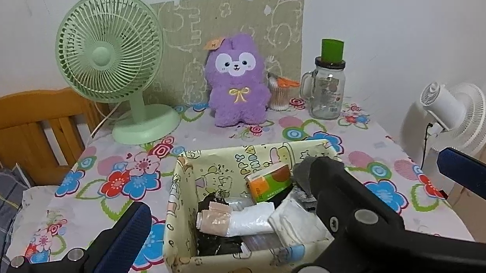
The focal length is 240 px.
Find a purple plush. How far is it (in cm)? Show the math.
Pixel: (235, 69)
Endpoints: (209, 84), (263, 77)
Span in the image = √((263 - 209)² + (84 - 77)²) = 54 px
Physical span ≈ 12.4 cm
Distance = focal length · physical span / span in the image = 240 · 12.4 / 54 = 55.1 cm
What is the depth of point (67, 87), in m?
0.559
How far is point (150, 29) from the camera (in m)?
0.363
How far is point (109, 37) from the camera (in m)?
0.333
